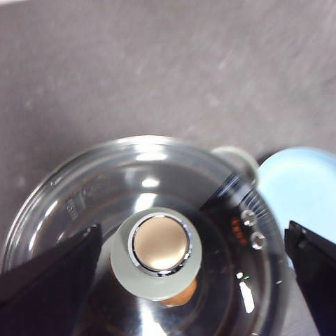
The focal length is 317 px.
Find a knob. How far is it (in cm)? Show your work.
Location: (162, 245)
Edges: (143, 265), (177, 222)
Apparent span = sqrt((177 - 143)^2 + (265 - 222)^2) = 55 px
True span ≈ 3.9 cm
Distance from the camera = focal length * true span / apparent span = 317 * 3.9 / 55 = 22.5 cm
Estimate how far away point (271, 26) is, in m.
0.65
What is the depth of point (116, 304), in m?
0.34
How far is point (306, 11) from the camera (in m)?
0.70
